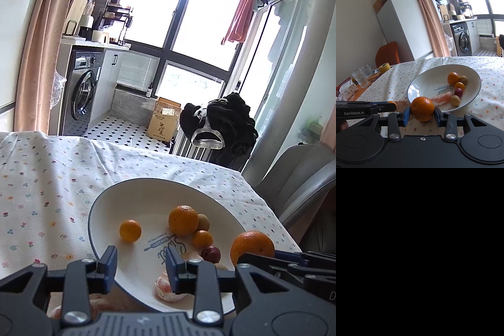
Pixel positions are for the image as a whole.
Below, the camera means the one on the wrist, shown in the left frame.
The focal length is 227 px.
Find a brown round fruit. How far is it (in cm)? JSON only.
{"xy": [203, 222], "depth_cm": 29.1}
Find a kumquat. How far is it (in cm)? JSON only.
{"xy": [202, 239], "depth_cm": 27.2}
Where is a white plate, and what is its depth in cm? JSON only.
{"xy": [96, 213], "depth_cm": 23.9}
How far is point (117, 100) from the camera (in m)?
2.626
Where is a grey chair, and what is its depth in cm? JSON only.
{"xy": [302, 183], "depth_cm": 91.3}
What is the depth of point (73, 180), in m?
0.330
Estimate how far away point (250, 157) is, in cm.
125.7
